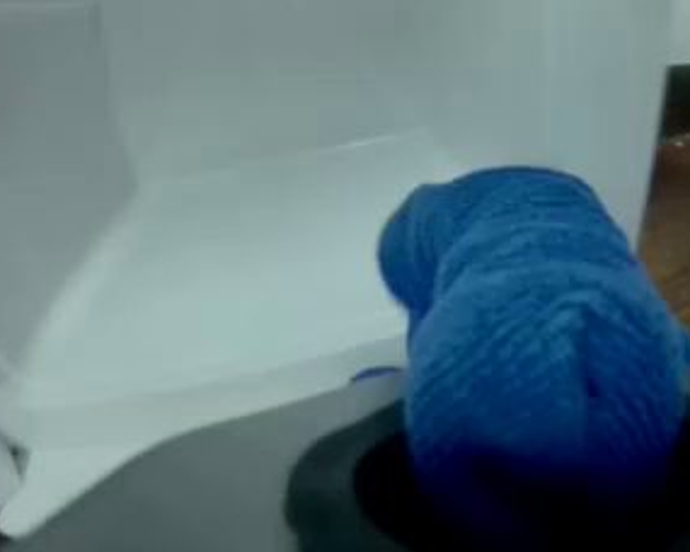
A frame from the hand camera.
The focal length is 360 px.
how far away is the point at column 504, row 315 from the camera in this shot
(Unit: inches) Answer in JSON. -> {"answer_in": 2.6}
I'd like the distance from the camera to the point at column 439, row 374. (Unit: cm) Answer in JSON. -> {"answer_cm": 7.4}
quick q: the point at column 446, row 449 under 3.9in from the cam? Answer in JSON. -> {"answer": true}
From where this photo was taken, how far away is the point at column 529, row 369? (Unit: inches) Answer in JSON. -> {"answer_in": 2.5}
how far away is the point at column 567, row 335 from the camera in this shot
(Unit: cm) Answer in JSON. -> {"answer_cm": 6.0}
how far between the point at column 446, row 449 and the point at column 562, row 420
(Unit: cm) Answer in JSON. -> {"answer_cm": 2.5}
